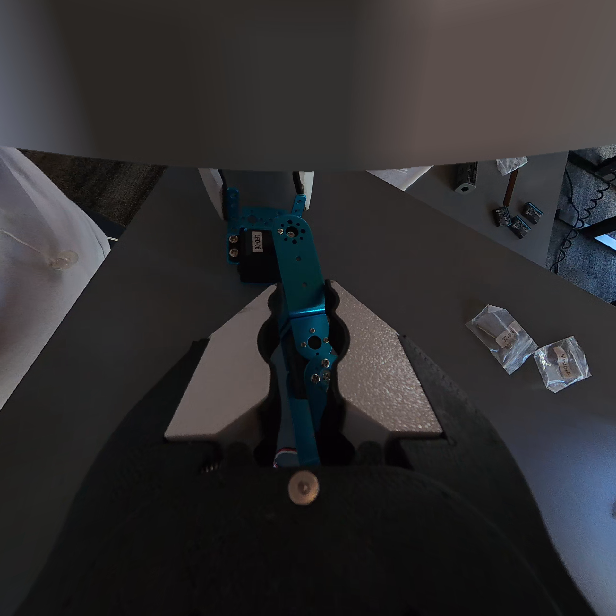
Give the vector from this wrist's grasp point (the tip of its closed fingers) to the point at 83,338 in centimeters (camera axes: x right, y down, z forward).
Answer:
(-15.5, 3.5, 2.7)

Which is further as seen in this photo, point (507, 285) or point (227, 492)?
point (507, 285)

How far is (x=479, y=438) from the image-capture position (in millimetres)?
62

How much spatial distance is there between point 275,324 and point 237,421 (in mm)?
49

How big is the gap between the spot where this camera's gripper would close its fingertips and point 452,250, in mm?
180

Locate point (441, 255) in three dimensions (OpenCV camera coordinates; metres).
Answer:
(0.128, -0.051, 0.249)

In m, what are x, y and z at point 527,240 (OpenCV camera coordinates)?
(0.629, -0.194, 0.739)

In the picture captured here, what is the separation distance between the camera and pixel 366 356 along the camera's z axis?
8.6 centimetres

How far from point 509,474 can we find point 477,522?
0.056ft

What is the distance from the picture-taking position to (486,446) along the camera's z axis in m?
0.061

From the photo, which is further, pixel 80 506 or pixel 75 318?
pixel 75 318

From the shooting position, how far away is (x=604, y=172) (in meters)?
1.809

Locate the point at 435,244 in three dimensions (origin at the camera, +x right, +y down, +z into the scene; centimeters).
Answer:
(12.3, -6.2, 25.0)

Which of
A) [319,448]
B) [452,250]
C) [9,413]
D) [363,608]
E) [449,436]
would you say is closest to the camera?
[363,608]

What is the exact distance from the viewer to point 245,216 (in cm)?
20.0

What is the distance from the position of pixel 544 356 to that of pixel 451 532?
0.288 metres

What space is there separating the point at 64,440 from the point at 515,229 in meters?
0.974

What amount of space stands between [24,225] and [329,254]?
243mm

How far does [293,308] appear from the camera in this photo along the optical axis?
0.145m

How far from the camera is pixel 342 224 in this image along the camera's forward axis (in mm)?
235

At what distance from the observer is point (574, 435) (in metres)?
0.241

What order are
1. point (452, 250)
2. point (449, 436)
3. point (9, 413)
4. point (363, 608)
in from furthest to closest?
point (452, 250)
point (9, 413)
point (449, 436)
point (363, 608)

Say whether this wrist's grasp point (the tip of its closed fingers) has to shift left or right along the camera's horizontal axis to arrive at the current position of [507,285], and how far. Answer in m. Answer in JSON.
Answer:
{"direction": "right", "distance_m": 0.200}

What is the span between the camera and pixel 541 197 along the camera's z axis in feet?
2.555

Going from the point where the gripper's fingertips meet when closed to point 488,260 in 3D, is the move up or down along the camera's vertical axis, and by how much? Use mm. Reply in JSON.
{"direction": "up", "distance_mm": 35}

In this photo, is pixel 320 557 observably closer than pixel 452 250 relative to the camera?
Yes

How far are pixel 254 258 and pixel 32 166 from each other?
0.857ft
